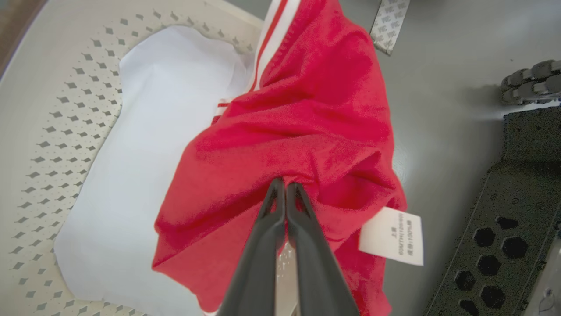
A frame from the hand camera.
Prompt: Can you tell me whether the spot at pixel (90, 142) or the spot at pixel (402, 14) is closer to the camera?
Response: The spot at pixel (90, 142)

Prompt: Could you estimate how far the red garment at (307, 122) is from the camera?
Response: 129 mm

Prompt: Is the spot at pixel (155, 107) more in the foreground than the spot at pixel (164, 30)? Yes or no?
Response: No

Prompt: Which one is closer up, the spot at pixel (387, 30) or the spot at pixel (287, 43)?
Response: The spot at pixel (287, 43)

